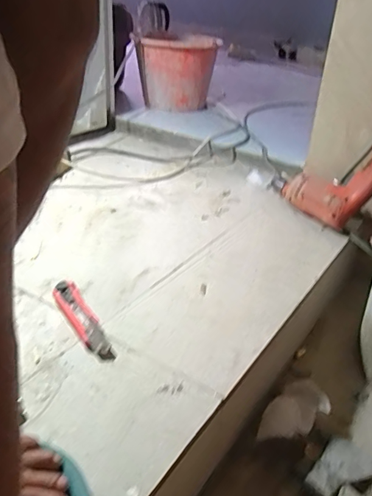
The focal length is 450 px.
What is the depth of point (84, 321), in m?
0.577
